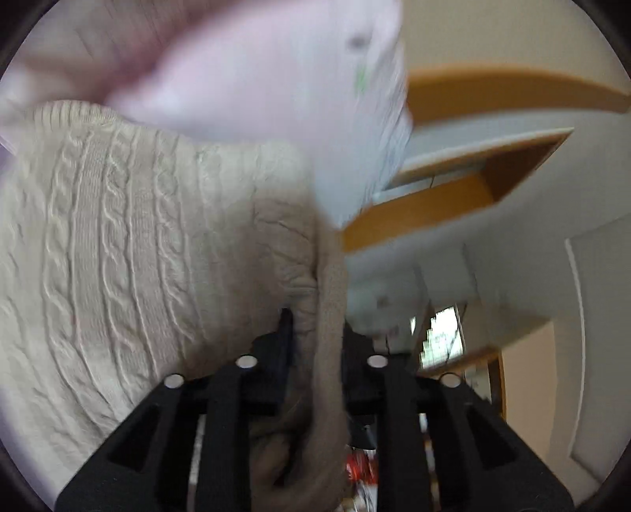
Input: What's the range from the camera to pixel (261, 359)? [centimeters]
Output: 8.0 centimetres
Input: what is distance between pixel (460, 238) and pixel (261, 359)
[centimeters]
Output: 433.5 centimetres
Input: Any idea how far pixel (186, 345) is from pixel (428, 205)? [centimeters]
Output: 175.9 centimetres
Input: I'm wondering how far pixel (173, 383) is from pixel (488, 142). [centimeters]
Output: 87.4 centimetres
